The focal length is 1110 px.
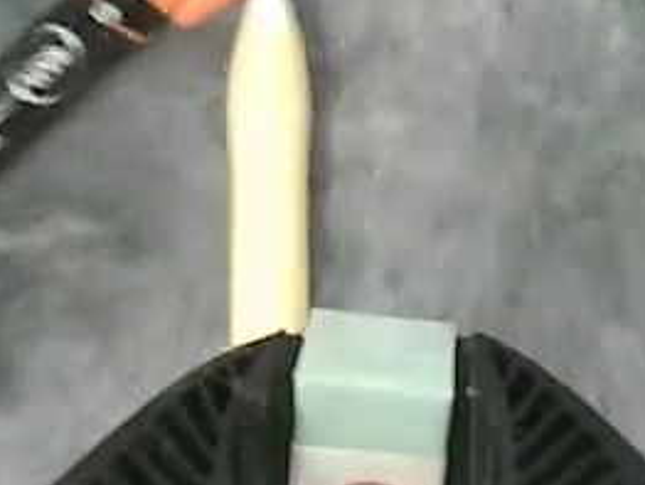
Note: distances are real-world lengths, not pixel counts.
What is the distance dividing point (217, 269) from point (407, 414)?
0.052 metres

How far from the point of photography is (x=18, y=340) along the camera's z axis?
0.171m

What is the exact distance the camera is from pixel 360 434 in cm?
12.2

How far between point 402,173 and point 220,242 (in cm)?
2.8

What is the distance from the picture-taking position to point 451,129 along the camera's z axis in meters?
0.155

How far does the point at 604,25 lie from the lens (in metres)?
0.149

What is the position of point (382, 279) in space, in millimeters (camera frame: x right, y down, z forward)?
(9, 5, 162)

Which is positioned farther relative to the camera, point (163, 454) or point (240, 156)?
point (240, 156)

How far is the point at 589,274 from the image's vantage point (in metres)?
0.159

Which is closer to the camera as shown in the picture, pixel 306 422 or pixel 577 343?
pixel 306 422

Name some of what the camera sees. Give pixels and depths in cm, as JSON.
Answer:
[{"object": "pale green block", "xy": [370, 400], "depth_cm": 12.1}, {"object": "orange-capped marker", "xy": [75, 38], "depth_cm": 14.7}, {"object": "cream pencil", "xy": [272, 166], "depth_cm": 15.1}]

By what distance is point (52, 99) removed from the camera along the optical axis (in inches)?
5.91

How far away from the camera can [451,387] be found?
12.1 centimetres

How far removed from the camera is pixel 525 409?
117 millimetres

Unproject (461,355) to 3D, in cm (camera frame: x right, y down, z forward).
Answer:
(1.6, 1.3, 12.9)

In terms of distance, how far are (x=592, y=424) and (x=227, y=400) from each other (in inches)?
1.50

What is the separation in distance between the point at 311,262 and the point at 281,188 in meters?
0.015
